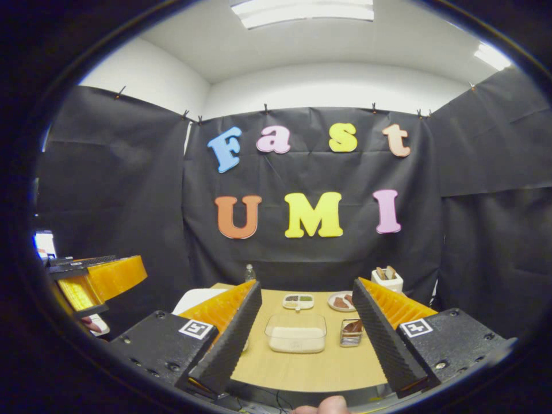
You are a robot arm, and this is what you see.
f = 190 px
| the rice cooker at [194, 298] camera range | 59 cm |
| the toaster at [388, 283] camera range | 63 cm |
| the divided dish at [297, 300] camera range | 84 cm |
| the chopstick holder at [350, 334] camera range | 45 cm |
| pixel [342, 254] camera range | 102 cm |
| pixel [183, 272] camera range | 111 cm |
